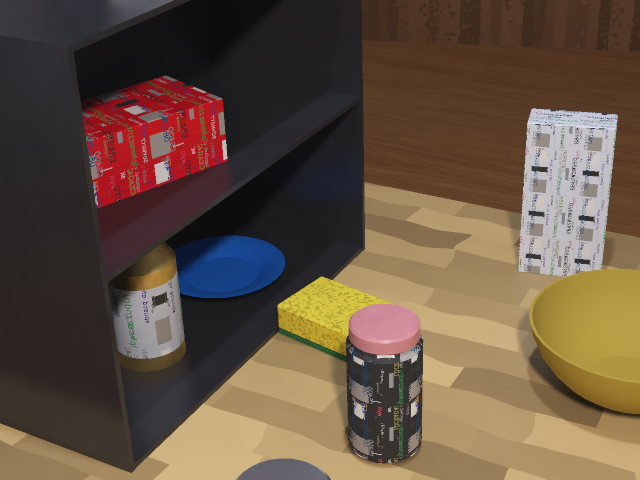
- How much distance separates the camera from the surface at (454, 363), in centimeters?
- Approximately 103.4 cm
- From this vantage point, how far off is the jar near (384, 383), in centimeters?
- Approximately 86.0 cm
- So how far away from us is the plate near (227, 266) in this picture, in centimeters?
- Approximately 120.0 cm
- please estimate depth for the surface at (177, 462)
I need it in centimeters.
- Approximately 91.7 cm
